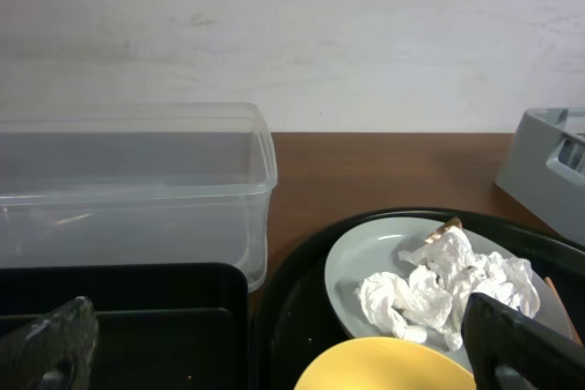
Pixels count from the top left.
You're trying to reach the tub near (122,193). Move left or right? It's left for the tub near (122,193).
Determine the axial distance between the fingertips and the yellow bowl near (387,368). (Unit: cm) The yellow bowl near (387,368): 8.6 cm.
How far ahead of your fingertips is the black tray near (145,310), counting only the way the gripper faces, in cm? 15.2 cm or so.
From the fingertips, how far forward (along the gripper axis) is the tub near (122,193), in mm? The tub near (122,193) is 158 mm ahead.
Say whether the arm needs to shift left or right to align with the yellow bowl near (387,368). Right, that's it.
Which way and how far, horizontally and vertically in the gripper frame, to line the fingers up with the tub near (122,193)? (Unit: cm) To center the tub near (122,193) on the tool axis, the gripper moves 11.1 cm to the left and 4.9 cm down.
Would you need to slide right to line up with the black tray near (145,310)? No
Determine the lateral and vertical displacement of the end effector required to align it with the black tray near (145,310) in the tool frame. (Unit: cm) The alignment correction needed for the black tray near (145,310) in the gripper's frame is 10.9 cm to the left and 15.1 cm down.
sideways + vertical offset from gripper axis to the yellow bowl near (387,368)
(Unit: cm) Shift 6.5 cm to the right and 13.2 cm down.
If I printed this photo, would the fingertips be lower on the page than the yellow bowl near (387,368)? No.
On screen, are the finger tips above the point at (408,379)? Yes.
